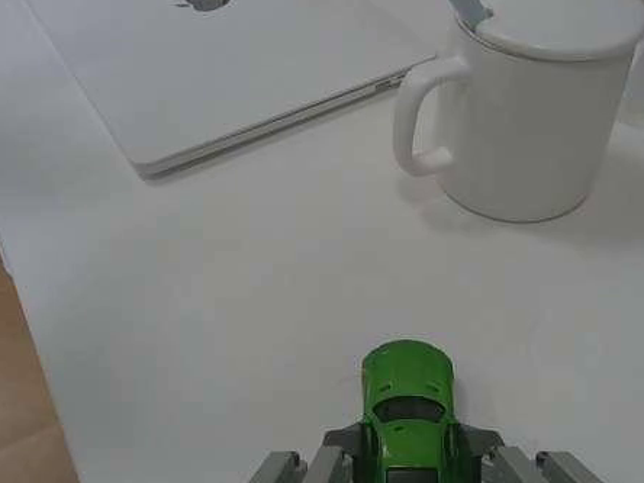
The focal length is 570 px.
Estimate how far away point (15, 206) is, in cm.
30.8
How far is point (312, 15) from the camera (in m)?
0.411
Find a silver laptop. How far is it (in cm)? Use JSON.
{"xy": [196, 58], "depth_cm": 37.8}
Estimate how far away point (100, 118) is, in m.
0.354
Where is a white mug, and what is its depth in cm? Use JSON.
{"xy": [531, 83], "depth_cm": 24.2}
